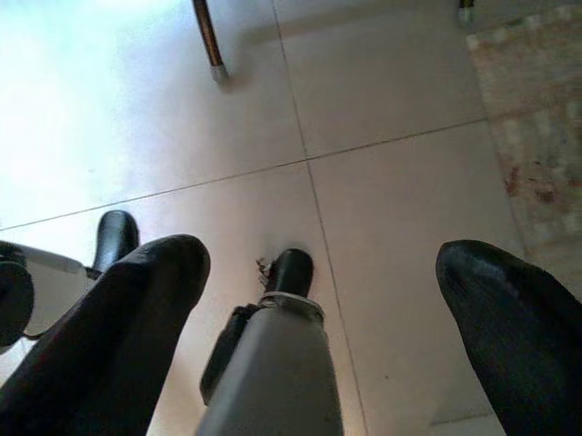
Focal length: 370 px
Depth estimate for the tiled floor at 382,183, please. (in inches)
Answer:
Roughly 24.6 in
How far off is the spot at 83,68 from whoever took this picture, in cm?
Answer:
Roughly 64.4 cm
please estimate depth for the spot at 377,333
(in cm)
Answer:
Roughly 62.9 cm
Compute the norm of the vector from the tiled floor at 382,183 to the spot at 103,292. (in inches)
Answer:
Roughly 23.3 in
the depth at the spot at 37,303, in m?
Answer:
Roughly 0.333 m
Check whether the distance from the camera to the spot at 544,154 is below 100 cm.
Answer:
Yes
